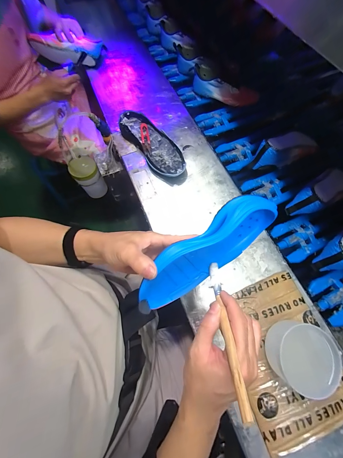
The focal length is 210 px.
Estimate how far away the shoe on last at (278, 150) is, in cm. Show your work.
Edges: (248, 166), (317, 144)
Real span ≈ 20.2 cm
Span in the image = √((317 - 248)² + (166 - 144)²) = 72 px
Distance = focal length × real span / span in the image = 210 × 20.2 / 72 = 58.9 cm
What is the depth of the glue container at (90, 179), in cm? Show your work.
Edges: (78, 157), (99, 198)
Real span ≈ 14.4 cm
Span in the image = √((99 - 78)² + (198 - 157)²) = 46 px
Distance = focal length × real span / span in the image = 210 × 14.4 / 46 = 65.7 cm
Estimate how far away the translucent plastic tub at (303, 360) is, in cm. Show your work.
Edges: (307, 323), (307, 399)
Real span ≈ 12.5 cm
Span in the image = 399 - 323 = 76 px
Distance = focal length × real span / span in the image = 210 × 12.5 / 76 = 34.5 cm
